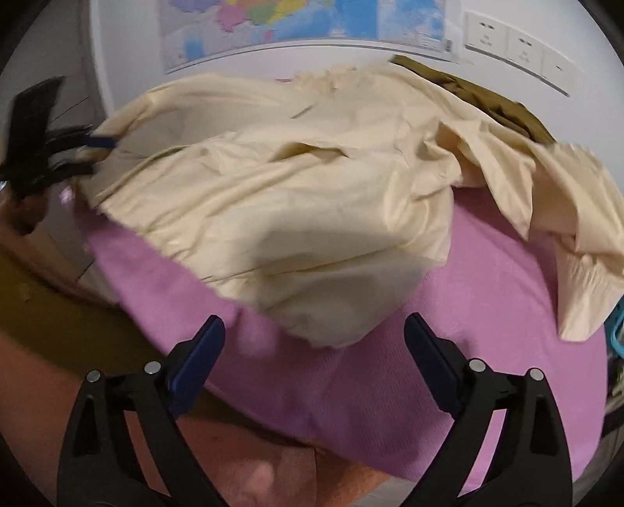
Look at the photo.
**What's the distance from my viewpoint to the surface at (x=421, y=341)?
(A) 324 mm (B) 85 mm (C) 166 mm**
B

**Between the surface at (x=484, y=100) and the surface at (x=460, y=76), which is nearer the lens?
(A) the surface at (x=484, y=100) (B) the surface at (x=460, y=76)**
A

**Am I right that the surface at (x=473, y=250) is closer to the camera than the surface at (x=165, y=426), or not?
(A) No (B) Yes**
A

**Tell me the distance from the camera to the surface at (x=479, y=426).
(A) 38 mm (B) 9 mm (C) 18 mm**
A

**Tell me the distance from the camera to the surface at (x=488, y=415).
(A) 394 mm (B) 40 mm (C) 184 mm (D) 86 mm**
B

